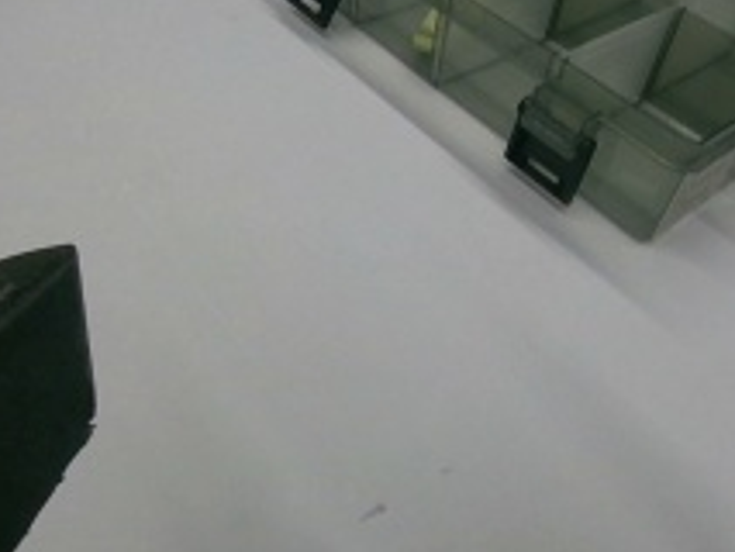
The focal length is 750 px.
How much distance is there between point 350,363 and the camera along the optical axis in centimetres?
19.2

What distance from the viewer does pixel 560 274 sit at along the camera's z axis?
0.22 meters

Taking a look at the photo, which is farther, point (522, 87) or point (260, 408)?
point (522, 87)

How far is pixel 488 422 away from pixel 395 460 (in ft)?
0.08

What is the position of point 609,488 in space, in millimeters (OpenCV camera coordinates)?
(56, 49, 175)

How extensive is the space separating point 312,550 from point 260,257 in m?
0.08

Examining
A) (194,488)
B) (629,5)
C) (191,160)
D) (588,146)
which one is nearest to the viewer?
(194,488)

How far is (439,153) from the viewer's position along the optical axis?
0.813ft

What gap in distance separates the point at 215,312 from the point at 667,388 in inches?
4.70

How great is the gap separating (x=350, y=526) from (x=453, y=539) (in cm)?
2.3

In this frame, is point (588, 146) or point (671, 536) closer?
point (671, 536)

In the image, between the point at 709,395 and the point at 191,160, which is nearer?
the point at 709,395

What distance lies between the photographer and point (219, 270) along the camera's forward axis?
0.21 meters

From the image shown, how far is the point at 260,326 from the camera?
7.76 inches

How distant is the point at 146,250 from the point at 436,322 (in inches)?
3.24

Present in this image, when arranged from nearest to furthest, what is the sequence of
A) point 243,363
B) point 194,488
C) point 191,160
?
point 194,488
point 243,363
point 191,160

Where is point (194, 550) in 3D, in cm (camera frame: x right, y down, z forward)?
(-3.5, 5.6, 15.9)

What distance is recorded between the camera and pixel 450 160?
247 millimetres

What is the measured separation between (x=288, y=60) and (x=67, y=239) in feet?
0.36

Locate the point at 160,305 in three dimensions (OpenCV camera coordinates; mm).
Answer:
(-54, 7, 198)

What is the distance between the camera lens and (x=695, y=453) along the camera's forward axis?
7.22 inches

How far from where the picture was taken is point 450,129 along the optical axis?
0.26m

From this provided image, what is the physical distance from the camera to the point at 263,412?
7.13 inches
